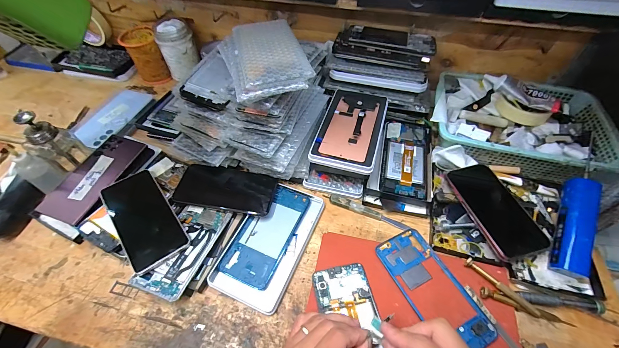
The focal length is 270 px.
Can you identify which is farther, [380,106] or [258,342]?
[380,106]

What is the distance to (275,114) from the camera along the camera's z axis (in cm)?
37.3

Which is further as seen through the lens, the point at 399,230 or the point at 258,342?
the point at 399,230

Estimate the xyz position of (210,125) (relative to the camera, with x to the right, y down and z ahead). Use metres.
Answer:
(-0.155, -0.076, 0.426)

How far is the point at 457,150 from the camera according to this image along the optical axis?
44.1 centimetres

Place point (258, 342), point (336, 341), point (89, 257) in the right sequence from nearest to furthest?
1. point (336, 341)
2. point (258, 342)
3. point (89, 257)

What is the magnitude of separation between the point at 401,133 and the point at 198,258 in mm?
386

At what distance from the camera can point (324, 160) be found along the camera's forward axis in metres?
0.410

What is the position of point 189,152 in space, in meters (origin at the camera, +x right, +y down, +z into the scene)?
(-0.193, -0.034, 0.439)

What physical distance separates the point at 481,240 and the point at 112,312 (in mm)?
509

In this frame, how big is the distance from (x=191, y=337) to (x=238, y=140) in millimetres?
259

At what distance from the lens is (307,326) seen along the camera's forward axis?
28.6 centimetres

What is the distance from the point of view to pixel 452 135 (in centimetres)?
43.9

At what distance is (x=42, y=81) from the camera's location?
60.9 cm

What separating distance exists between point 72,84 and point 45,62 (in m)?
0.121

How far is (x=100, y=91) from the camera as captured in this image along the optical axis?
0.624 metres

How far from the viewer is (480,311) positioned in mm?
339

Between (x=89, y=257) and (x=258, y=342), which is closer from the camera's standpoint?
(x=258, y=342)

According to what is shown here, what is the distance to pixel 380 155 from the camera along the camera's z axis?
0.474m

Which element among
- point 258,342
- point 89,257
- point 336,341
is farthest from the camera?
point 89,257

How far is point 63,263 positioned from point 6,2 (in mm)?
335

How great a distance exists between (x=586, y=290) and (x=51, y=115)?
3.126ft

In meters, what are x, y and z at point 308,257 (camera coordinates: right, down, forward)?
(-0.002, 0.120, 0.392)
